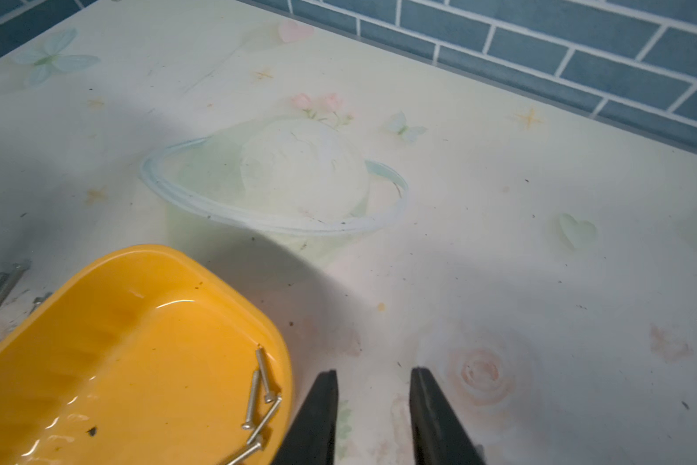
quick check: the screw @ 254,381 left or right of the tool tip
left
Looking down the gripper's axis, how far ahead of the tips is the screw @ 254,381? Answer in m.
approx. 0.078 metres
